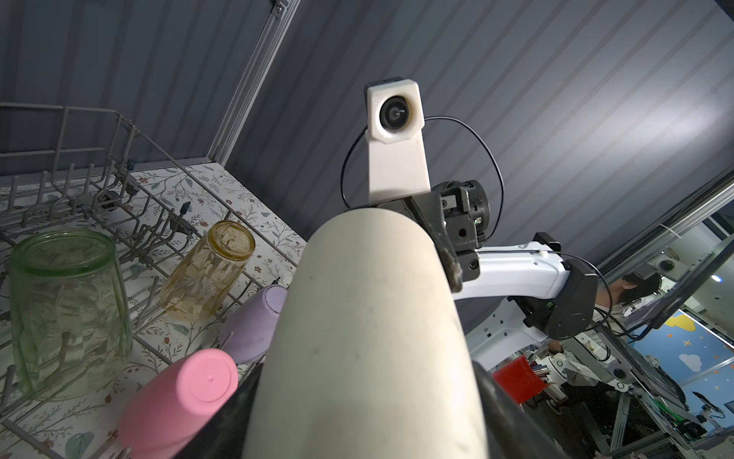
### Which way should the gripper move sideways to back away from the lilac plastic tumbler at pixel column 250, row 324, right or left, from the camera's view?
right

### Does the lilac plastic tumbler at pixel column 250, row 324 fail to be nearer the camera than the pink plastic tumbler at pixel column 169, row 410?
yes

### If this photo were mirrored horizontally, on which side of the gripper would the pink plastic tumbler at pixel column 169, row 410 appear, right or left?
right

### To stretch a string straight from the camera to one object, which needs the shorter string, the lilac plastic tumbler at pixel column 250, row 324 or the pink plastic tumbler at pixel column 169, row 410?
the pink plastic tumbler

